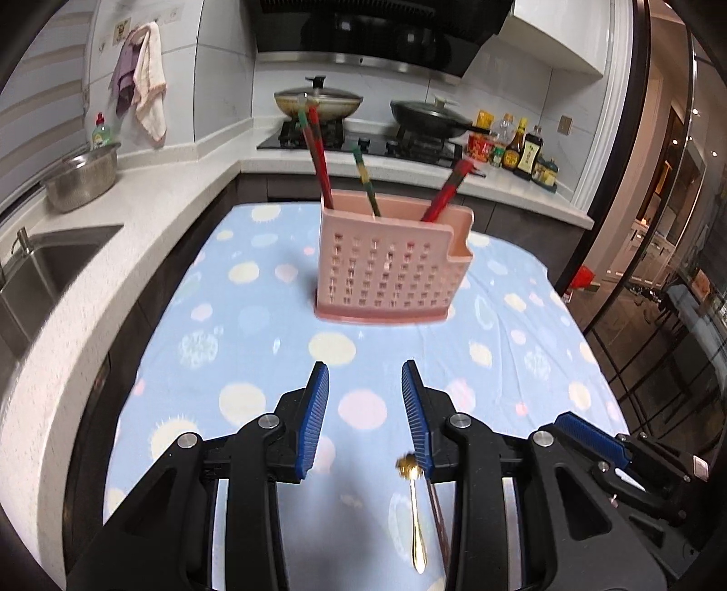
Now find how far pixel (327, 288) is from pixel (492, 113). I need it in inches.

53.2 in.

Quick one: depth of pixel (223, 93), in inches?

26.5 in.

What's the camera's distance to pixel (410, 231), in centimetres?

27.2 cm.

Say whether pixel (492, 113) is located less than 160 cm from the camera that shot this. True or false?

True.

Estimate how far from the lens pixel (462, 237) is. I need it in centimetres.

34.3 cm.

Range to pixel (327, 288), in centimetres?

32.2 cm.

